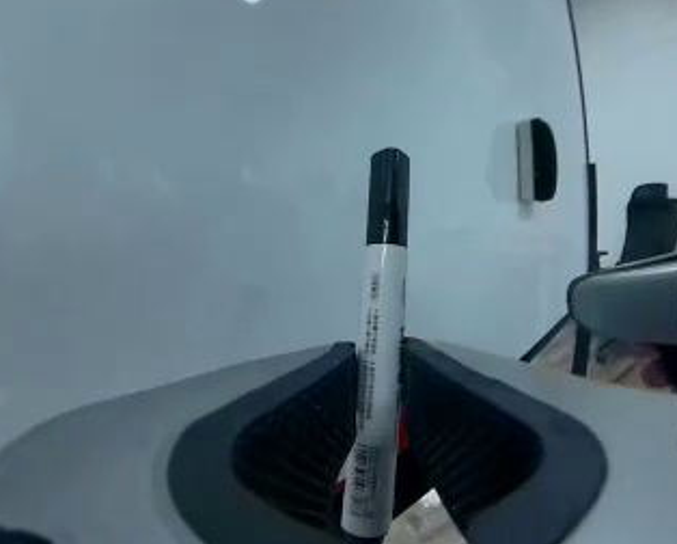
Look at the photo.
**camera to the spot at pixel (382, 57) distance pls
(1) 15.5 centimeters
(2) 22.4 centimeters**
2

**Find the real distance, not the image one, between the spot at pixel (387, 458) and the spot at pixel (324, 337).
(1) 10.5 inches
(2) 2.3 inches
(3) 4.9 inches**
3

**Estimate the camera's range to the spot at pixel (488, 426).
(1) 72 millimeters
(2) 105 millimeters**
1

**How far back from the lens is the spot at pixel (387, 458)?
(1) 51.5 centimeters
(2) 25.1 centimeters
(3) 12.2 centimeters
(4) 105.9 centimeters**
3

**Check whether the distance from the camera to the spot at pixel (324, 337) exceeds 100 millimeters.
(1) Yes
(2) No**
1

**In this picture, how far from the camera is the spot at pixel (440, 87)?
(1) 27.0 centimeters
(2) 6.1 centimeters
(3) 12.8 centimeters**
1

